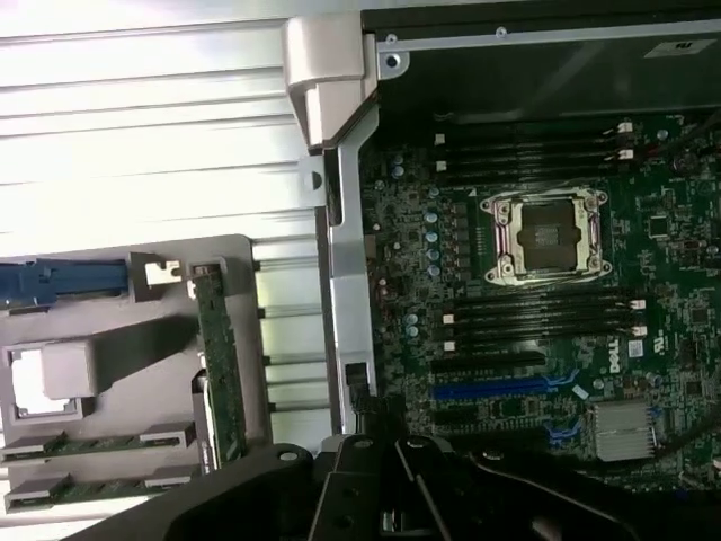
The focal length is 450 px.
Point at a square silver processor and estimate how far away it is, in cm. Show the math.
Location: (549, 228)
Edge pixels: (496, 240), (599, 233)
Apparent span = √((599 - 496)² + (240 - 233)²) = 103 px
Actual span ≈ 8.3 cm
Distance from the camera = focal length × actual span / apparent span = 450 × 8.3 / 103 = 36.3 cm
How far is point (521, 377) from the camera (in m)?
0.35
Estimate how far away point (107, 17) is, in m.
0.37
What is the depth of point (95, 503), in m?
0.37
